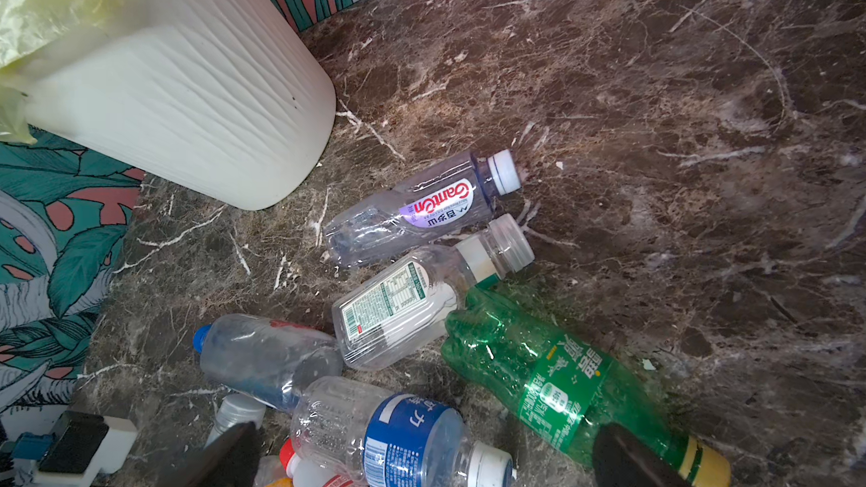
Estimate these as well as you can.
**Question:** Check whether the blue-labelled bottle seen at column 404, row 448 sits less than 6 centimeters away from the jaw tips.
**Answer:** No

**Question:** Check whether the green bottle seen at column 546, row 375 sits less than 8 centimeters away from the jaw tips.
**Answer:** No

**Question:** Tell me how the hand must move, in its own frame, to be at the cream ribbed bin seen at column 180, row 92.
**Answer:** Left 20.9 centimeters / up 6.9 centimeters / forward 26.1 centimeters

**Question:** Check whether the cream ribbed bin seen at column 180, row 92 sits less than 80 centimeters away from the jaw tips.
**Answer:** Yes

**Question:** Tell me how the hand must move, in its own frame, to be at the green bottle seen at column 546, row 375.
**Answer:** Right 7.2 centimeters / down 5.9 centimeters / forward 7.9 centimeters

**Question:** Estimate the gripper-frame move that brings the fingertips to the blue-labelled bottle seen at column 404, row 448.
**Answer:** Left 1.1 centimeters / down 11.5 centimeters / forward 7.7 centimeters

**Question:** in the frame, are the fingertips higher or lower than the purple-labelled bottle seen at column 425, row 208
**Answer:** Lower

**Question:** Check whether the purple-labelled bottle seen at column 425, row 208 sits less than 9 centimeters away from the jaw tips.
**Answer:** No

